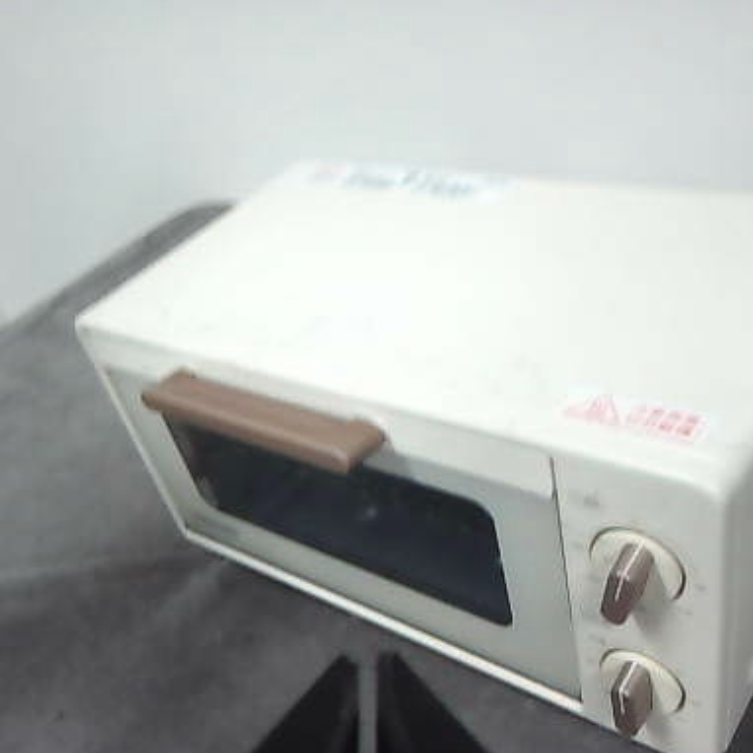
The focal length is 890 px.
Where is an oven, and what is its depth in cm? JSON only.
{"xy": [505, 377], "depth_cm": 36.2}
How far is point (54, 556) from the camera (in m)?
0.663
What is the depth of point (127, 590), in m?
0.618
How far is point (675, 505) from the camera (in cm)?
30.9
